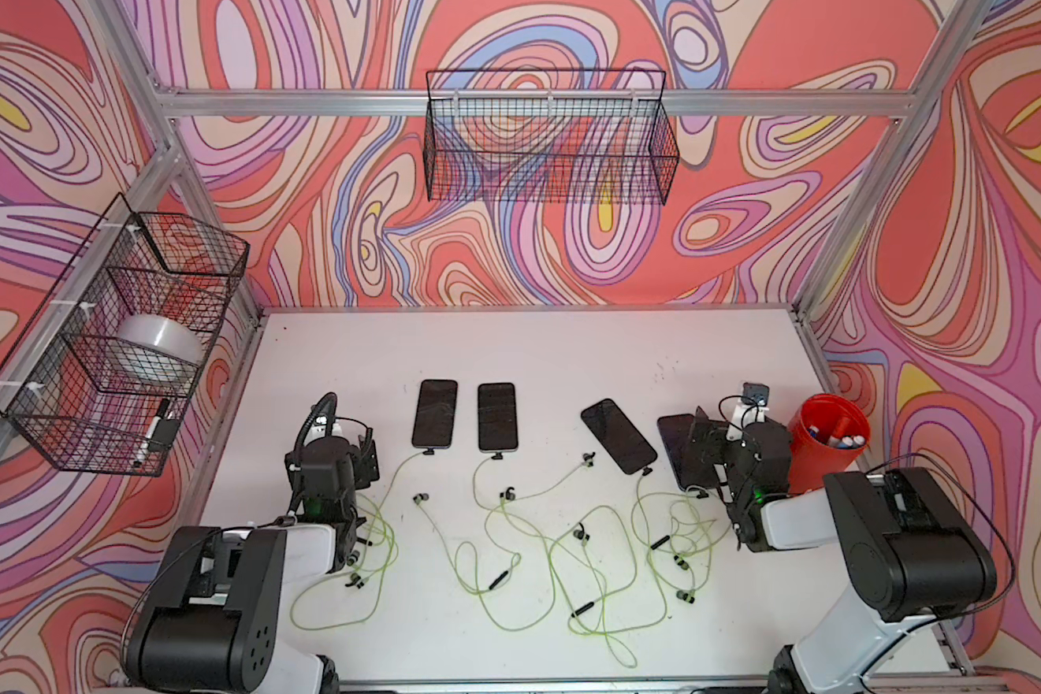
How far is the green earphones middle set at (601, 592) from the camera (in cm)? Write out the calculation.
Actual span ≈ 12.1 cm
Edges: (563, 602), (639, 581)
Apparent span = sqrt((639 - 563)^2 + (602 - 581)^2) = 79 px
Focal length ≈ 580 px
Depth = focal length * actual span / apparent span = 580 * 12.1 / 79 = 88.8 cm
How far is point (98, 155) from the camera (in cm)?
80.0
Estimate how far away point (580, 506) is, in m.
0.95
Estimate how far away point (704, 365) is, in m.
1.13
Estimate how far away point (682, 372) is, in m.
1.12
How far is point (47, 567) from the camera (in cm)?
71.1
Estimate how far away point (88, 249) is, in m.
0.77
